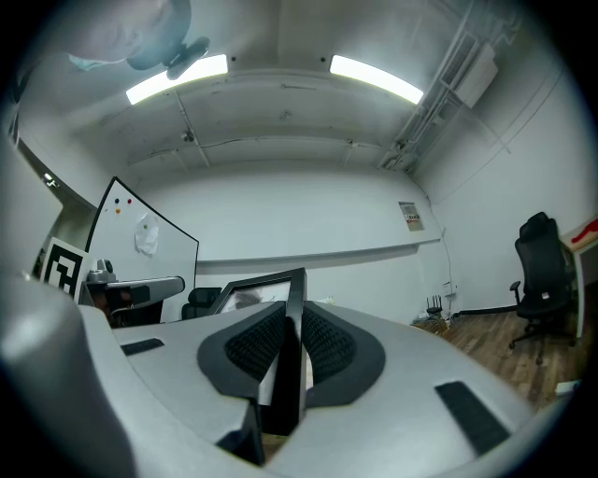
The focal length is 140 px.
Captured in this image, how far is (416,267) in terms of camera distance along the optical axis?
1.798 meters

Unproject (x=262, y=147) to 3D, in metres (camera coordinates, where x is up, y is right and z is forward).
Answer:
(1.336, -0.543, 1.930)

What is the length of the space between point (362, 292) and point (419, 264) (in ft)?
3.824

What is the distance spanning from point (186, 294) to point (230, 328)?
1.666m

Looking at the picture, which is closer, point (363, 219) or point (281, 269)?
point (281, 269)

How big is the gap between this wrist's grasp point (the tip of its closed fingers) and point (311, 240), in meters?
1.598

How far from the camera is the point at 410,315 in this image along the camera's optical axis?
1539 mm

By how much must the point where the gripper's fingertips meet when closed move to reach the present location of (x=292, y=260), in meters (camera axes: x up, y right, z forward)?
(-0.253, -0.051, 1.610)

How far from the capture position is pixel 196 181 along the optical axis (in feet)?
6.203

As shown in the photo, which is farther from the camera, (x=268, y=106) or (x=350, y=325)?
(x=268, y=106)

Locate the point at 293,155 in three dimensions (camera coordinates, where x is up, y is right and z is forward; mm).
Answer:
(1304, -61, 2128)

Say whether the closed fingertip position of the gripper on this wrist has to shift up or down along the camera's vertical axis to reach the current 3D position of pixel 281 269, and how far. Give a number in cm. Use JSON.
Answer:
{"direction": "down", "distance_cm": 35.9}

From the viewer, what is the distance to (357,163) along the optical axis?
7.573 feet

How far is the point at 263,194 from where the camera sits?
6.167ft

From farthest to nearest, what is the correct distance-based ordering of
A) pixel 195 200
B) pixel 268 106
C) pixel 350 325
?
pixel 195 200 → pixel 268 106 → pixel 350 325

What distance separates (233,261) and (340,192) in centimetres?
176.5

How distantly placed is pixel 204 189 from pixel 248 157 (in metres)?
0.859

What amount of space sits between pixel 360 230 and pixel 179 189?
2.792m

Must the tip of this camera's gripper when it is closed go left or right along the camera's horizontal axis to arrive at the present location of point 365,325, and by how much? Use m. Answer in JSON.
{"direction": "right", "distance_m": 0.044}

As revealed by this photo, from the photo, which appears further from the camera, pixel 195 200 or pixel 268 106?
pixel 195 200

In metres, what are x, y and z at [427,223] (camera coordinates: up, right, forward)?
(0.206, 2.315, 1.992)

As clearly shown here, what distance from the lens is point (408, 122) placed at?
1.401 metres

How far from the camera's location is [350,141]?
5.841 feet

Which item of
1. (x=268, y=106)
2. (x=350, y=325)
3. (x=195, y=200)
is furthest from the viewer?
(x=195, y=200)

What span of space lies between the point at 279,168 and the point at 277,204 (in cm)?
69.2

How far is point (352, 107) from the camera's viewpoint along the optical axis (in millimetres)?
1548

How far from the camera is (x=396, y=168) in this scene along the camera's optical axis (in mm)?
2344
